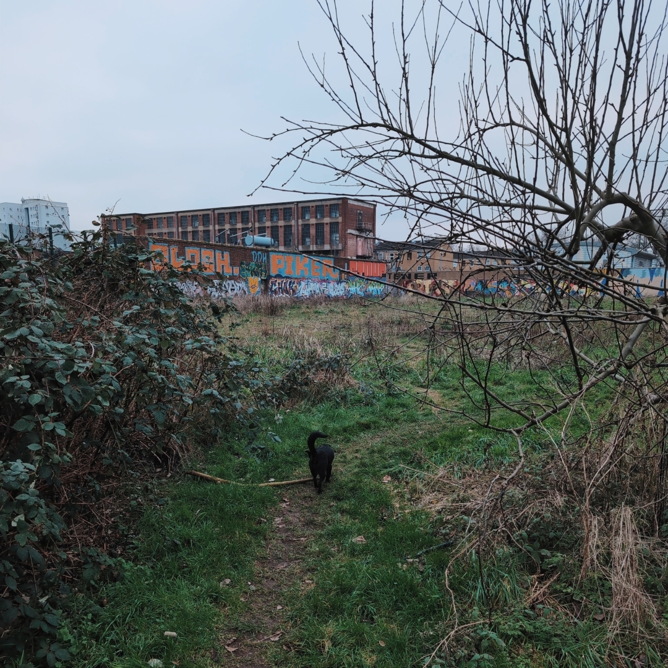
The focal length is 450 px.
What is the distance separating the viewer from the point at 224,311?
17.7 feet

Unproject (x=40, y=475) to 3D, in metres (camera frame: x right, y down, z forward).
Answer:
(-1.58, 0.76, 2.43)

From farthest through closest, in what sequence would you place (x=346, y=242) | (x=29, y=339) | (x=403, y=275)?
(x=346, y=242), (x=403, y=275), (x=29, y=339)

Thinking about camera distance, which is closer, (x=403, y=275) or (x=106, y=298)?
(x=403, y=275)

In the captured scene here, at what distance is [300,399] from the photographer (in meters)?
7.92

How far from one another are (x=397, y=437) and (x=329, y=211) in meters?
53.8

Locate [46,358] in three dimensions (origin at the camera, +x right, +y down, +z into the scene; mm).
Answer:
(-1575, 134, 2471)

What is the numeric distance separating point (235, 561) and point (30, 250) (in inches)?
116

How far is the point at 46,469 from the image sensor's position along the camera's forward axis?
2.40 metres

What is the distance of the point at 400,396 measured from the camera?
8.22 meters

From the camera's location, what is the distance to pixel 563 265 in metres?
2.25

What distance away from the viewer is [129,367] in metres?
3.42

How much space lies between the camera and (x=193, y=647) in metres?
2.80

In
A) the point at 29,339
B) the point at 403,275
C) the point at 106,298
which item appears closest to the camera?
the point at 29,339

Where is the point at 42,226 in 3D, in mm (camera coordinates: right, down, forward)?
(-2880, -1062, 4469)

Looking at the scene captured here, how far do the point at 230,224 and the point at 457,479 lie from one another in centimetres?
6379

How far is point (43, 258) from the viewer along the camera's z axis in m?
3.97

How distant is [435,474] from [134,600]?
10.4 feet

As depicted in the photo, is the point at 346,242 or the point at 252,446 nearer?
the point at 252,446

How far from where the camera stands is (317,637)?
9.56 ft

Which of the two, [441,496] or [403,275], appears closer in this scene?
[403,275]

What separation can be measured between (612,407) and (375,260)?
89.7 inches

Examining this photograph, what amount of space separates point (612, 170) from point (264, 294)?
820 inches
